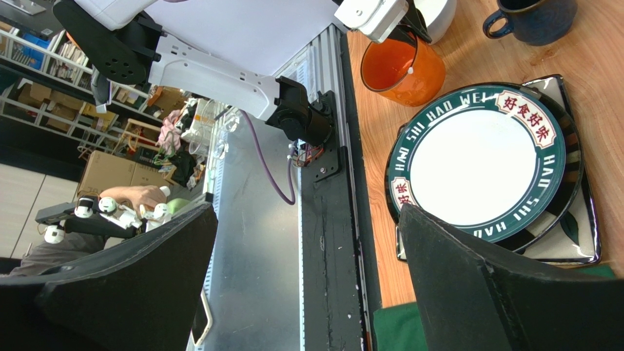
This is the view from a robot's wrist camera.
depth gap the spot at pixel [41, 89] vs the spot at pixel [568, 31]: 3407 millimeters
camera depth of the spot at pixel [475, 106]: 395 millimeters
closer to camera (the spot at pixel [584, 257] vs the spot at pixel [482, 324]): the spot at pixel [482, 324]
